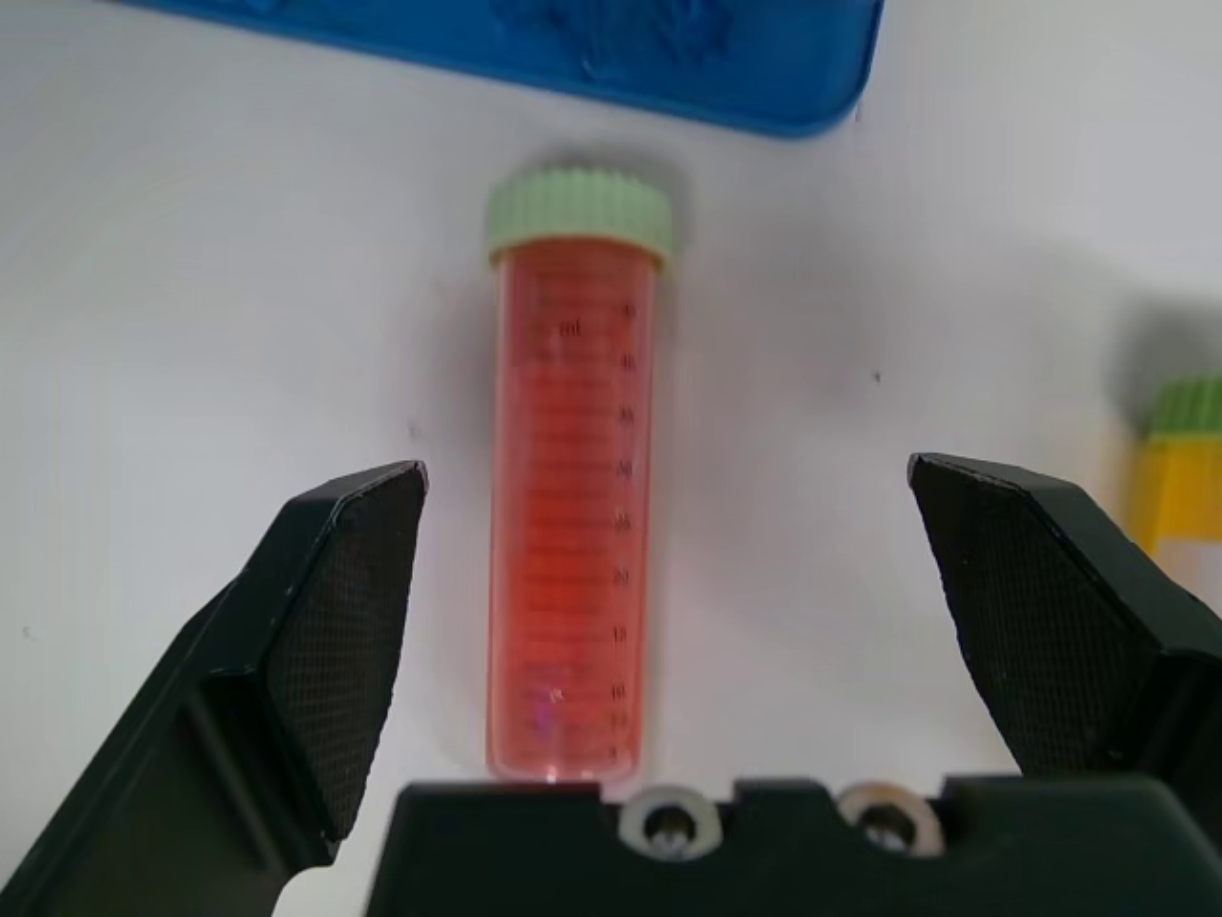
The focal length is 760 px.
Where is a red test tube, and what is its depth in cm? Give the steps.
Location: (573, 516)
Edges: (493, 473), (650, 473)
Apparent size = 650 - 493 = 157 px
Physical size ~ 2.8 cm
Depth = focal length * physical size / apparent size = 760 * 2.8 / 157 = 13.6 cm
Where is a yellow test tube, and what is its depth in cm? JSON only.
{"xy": [1184, 478], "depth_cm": 14.2}
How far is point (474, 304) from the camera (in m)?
0.155
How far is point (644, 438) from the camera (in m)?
0.136
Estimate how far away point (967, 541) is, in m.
0.090
